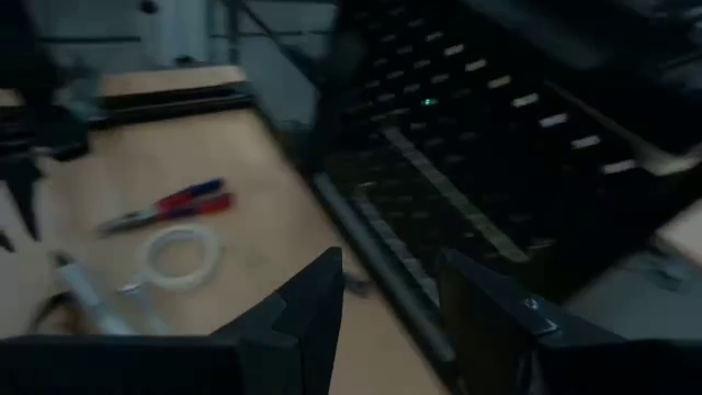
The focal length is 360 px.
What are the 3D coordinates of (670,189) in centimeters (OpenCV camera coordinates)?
(23.6, -0.8, 26.4)

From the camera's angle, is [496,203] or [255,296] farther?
[255,296]

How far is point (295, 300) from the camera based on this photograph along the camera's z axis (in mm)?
71

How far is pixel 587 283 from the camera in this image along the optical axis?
321mm

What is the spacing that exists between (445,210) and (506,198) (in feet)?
0.271

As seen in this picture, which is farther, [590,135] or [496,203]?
[496,203]

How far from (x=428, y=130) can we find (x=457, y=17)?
123 millimetres

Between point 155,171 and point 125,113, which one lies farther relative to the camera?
point 125,113

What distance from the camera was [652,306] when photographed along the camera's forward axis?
0.348 m

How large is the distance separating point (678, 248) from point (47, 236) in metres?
0.719

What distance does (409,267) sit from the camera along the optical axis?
51.0 centimetres

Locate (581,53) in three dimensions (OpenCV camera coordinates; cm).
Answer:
(18.9, -12.1, 29.3)

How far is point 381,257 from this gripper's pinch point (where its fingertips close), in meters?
0.458

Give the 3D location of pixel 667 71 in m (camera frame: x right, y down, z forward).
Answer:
(0.226, -0.092, 0.256)

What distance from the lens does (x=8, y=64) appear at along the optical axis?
0.496m

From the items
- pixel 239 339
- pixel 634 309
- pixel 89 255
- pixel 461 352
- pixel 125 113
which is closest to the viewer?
pixel 239 339

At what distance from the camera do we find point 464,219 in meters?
0.415

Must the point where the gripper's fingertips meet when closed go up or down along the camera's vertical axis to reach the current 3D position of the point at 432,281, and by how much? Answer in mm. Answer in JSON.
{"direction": "down", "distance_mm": 91}

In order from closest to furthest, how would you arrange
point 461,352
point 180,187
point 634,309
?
point 461,352 → point 634,309 → point 180,187

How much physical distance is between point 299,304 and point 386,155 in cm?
43.9

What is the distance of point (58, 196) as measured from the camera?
0.540 metres

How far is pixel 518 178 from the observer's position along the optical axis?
0.353 meters

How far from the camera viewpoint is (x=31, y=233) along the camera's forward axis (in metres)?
0.339

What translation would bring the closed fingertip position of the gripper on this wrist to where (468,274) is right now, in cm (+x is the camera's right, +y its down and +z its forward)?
(1.7, -0.1, -2.5)

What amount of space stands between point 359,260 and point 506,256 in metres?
0.257

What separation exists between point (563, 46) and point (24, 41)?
67.5 cm

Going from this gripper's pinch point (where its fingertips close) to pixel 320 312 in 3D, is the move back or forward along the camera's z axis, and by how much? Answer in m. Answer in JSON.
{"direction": "back", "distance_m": 0.037}
